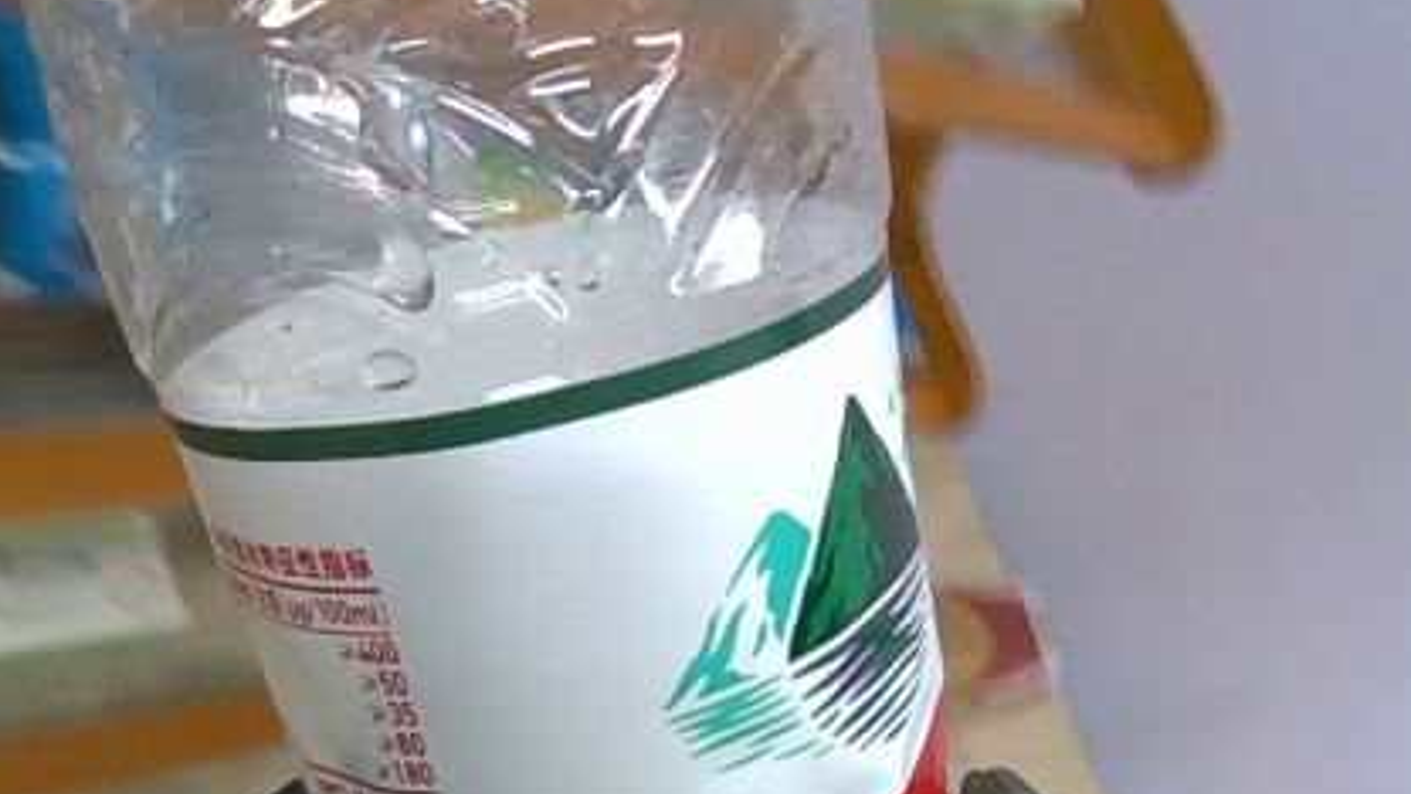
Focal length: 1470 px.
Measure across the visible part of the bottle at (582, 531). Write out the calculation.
Physical span: about 5.0 cm
Endpoints: (229, 569), (910, 496)
Span in the image = sqrt((910 - 229)^2 + (569 - 496)^2) = 685 px
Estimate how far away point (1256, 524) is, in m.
0.83
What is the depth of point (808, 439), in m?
0.10
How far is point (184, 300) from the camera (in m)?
0.10
